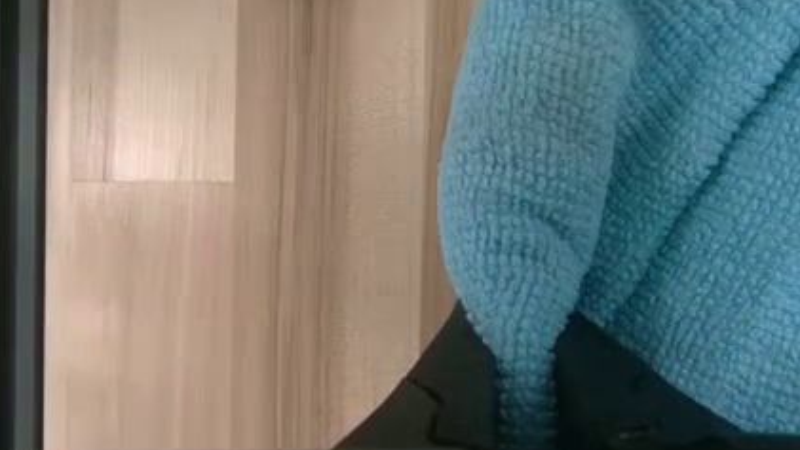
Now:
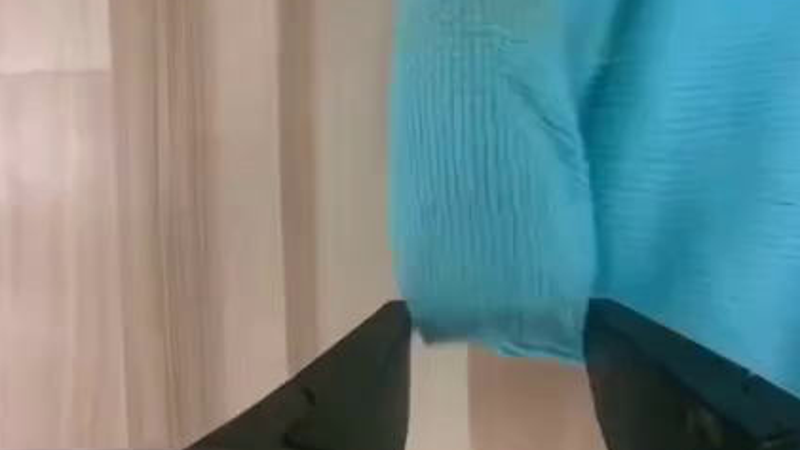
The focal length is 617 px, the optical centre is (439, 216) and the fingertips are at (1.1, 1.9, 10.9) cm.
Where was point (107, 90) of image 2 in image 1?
[227, 200]
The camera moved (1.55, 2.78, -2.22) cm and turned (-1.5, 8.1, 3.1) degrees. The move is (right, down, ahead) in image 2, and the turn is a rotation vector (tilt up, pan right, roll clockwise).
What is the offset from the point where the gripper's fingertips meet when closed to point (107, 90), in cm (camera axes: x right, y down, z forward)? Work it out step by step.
In image 1: (227, 200)
Lens distortion: small
With the camera's turn undone = (227, 200) rotated by (1.5, -8.1, -3.1) degrees = (123, 197)
Parallax in y = 197 - 90 = 107 px
Pixels from centre = 197 - 216 = -19 px
Depth = (focal length · move down - pixels from centre · move ahead) / parallax = (617 · 2.78 - (-19) · (-2.22)) / 107 = (1715.26 - 42.18) / 107 = 1673.08 / 107 = 15.6 cm
Right of the camera = (x - centre x) · depth / focal length = (107 - 439) · 15.6 / 617 = -8.4 cm
Down from the camera = (y - centre y) · depth / focal length = (90 - 216) · 15.6 / 617 = -3.2 cm
From the fingertips = (right, down, depth) - fingertips = (-8.4, -3.2, 15.6) - (1.1, 1.9, 10.9) = (-9.5, -5.1, 4.7) cm
If I closed now, would that point be between the fingertips? no
